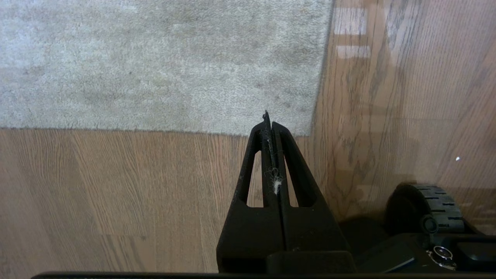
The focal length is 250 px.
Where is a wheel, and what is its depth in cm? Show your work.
Position in the image: (417, 200)
Opposite edges: (386, 209), (458, 207)
Size in pixels = √((458 − 386)² + (209 − 207)²) = 72 px
True size ≈ 13.2 cm
Depth = focal length × true size / size in pixels = 250 × 13.2 / 72 = 45.8 cm
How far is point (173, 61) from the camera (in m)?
0.43
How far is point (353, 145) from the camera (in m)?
0.51
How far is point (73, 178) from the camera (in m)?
0.56
